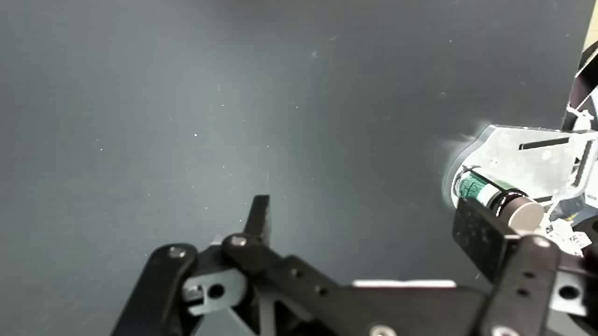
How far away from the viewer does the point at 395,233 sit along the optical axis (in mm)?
614

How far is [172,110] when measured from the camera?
0.448 m

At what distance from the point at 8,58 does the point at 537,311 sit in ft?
1.699

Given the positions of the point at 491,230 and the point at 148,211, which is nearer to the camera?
the point at 491,230

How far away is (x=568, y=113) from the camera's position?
0.611 metres

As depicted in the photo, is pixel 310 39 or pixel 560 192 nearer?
pixel 310 39

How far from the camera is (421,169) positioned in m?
0.569

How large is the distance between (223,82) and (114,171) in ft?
0.626

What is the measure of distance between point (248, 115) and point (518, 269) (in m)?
0.412

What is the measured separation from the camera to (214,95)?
45.1 cm

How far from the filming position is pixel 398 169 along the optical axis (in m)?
0.559

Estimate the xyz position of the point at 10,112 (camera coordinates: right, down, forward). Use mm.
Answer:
(-346, -68, 409)

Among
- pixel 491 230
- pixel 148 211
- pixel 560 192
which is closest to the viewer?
pixel 491 230

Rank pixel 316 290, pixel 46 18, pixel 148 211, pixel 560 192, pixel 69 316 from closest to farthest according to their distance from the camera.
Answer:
pixel 316 290, pixel 46 18, pixel 148 211, pixel 69 316, pixel 560 192

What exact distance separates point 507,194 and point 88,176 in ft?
1.881

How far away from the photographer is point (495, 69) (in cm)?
52.4

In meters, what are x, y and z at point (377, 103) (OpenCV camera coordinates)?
(0.113, -0.098, 0.505)

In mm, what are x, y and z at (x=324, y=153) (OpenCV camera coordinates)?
(36, -25, 519)

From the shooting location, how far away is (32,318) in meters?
0.523

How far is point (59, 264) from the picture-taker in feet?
1.632

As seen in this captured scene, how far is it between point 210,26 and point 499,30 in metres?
0.409

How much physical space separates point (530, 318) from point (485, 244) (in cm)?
6.5
